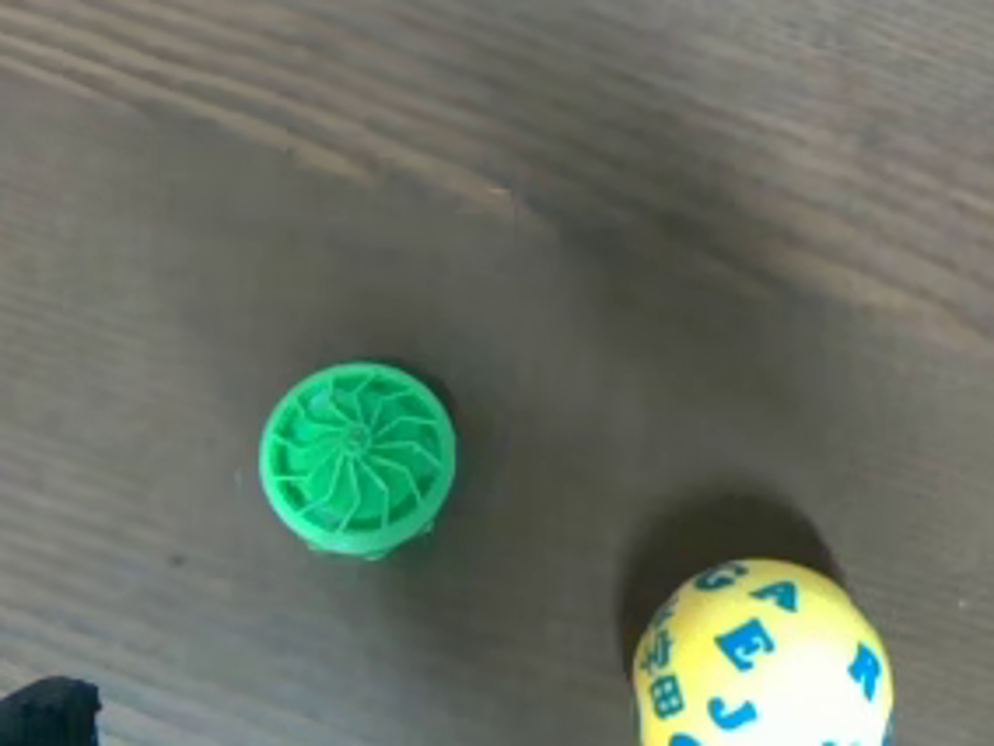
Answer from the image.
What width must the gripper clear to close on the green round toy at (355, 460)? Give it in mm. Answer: Just about 53 mm.
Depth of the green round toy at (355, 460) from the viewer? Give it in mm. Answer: 303 mm, roughly.
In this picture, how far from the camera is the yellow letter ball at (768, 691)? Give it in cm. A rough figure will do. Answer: Looks like 26 cm.
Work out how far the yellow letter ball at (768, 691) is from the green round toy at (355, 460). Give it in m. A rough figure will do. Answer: Close to 0.12 m.
